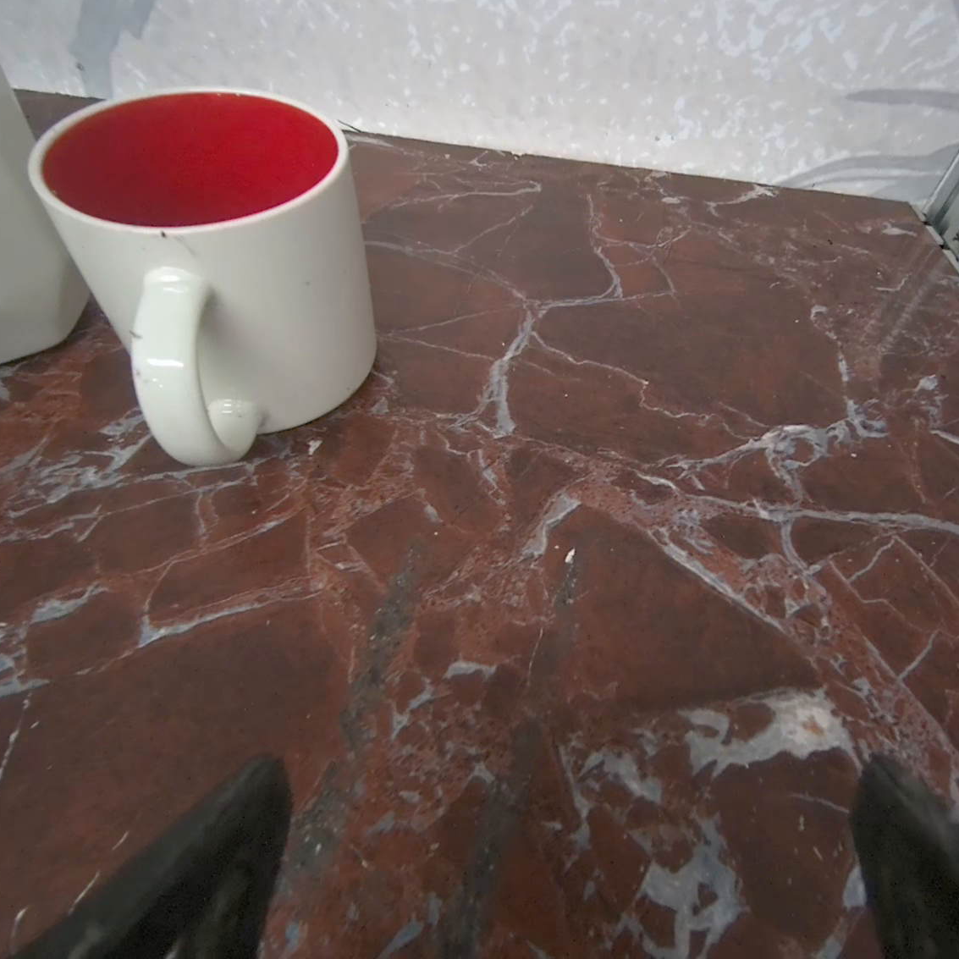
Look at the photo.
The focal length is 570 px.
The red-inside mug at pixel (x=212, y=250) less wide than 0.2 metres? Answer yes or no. yes
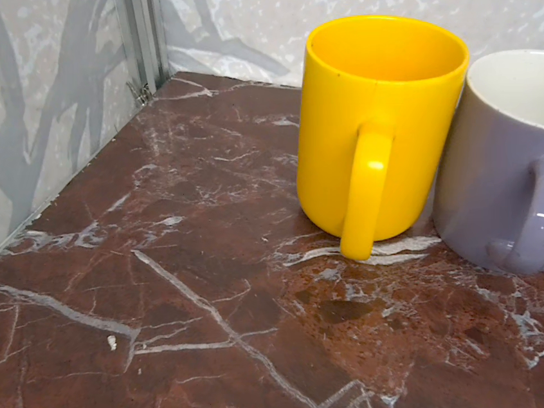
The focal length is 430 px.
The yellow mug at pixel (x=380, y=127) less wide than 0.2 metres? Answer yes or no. yes
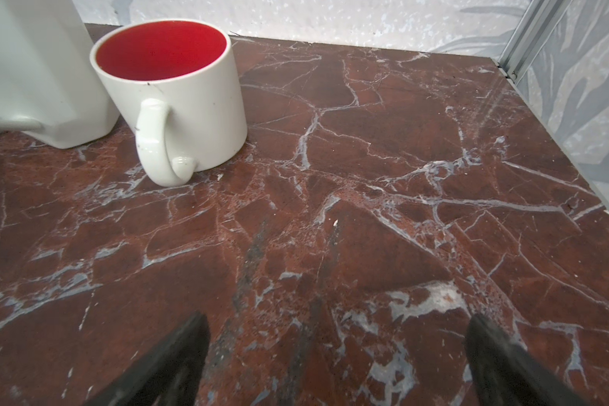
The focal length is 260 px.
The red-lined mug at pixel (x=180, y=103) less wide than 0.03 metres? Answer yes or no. no
